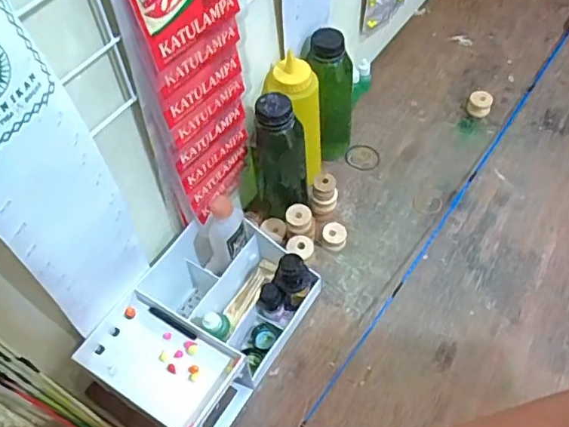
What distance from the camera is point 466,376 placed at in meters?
0.607

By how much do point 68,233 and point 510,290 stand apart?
1.637ft

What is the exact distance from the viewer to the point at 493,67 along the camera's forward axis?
883mm

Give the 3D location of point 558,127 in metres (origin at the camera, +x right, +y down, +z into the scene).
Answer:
(0.406, -0.128, 0.802)

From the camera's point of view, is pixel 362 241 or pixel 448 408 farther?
pixel 362 241

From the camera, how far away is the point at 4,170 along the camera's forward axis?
350mm

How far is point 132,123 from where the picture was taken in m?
0.497

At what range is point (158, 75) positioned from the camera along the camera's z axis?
44.9 centimetres

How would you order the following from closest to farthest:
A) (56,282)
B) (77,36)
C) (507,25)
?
(77,36) → (56,282) → (507,25)

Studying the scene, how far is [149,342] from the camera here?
1.832ft

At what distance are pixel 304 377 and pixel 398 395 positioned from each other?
0.105 metres

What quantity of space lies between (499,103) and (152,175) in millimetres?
555

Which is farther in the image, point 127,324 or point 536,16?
point 536,16

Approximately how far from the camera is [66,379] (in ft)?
1.908

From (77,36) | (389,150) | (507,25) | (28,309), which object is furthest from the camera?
(507,25)

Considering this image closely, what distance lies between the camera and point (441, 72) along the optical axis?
2.895 feet

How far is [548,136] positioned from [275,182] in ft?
1.381

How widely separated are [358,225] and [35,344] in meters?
0.398

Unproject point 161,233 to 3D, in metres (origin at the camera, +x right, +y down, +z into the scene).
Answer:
(-0.135, 0.022, 0.615)

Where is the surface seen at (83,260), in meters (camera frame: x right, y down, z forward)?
(-0.167, 0.039, 0.469)

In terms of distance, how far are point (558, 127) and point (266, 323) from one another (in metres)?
0.521

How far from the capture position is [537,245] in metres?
0.695

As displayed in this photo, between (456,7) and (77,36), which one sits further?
(456,7)
